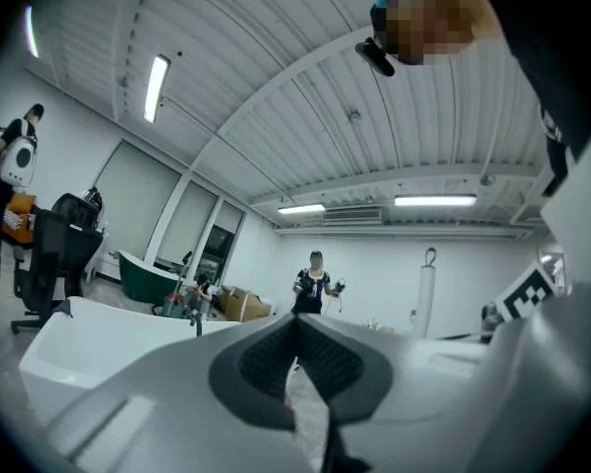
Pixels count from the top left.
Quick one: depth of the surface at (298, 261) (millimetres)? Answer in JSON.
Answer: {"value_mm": 4138}
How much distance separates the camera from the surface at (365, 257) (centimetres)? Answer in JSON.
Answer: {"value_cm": 319.0}
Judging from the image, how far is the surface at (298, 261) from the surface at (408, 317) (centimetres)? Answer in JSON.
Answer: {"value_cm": 290.7}
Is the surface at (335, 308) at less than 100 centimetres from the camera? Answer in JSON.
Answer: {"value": false}
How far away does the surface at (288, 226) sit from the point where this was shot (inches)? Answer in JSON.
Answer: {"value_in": 184.3}
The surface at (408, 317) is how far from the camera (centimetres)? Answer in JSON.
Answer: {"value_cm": 228.5}
